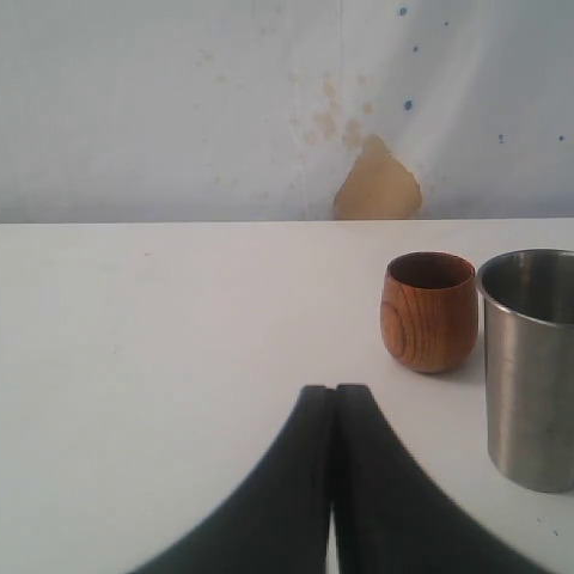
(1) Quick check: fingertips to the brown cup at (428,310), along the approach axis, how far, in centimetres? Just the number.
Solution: 26.7
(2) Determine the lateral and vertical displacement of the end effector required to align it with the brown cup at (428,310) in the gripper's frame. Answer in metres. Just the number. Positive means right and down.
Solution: (0.070, 0.103)
